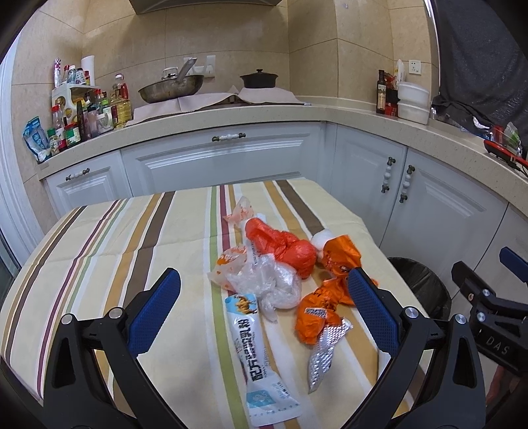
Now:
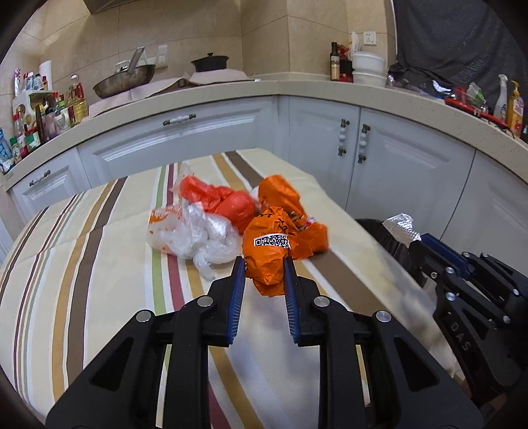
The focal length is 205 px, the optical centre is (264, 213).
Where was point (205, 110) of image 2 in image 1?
[255, 130]
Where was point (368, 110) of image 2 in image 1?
[414, 151]
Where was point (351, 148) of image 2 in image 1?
[394, 186]
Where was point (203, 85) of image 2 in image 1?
[253, 105]
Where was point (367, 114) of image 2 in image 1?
[413, 154]
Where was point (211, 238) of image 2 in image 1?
[278, 286]
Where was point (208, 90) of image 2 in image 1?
[259, 110]
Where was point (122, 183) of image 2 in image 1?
[169, 199]
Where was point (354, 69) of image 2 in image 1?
[399, 100]
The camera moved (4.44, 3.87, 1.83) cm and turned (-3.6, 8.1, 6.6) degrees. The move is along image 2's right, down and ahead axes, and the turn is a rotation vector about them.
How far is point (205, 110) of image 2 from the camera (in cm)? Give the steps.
Same point in image 1: (255, 130)
Lens distortion: too large to triangulate
Estimated depth ≈ 63.3 cm
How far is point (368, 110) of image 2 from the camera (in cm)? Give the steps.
Same point in image 1: (414, 151)
Lens distortion: too large to triangulate
Estimated depth ≈ 45.4 cm
